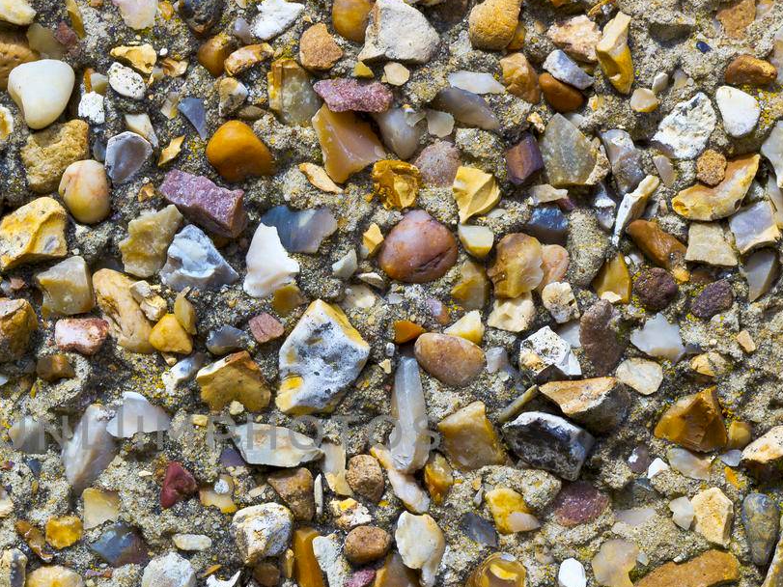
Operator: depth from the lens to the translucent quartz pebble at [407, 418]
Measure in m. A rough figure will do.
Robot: 0.35 meters
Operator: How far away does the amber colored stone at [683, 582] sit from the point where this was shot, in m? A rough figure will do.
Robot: 0.34 meters
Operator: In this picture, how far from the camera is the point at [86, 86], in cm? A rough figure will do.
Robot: 36 centimeters
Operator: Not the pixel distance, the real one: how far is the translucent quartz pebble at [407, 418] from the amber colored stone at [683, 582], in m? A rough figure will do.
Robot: 0.06 meters
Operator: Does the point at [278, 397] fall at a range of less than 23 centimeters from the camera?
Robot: No
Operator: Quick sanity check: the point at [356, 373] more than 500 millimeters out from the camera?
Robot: No
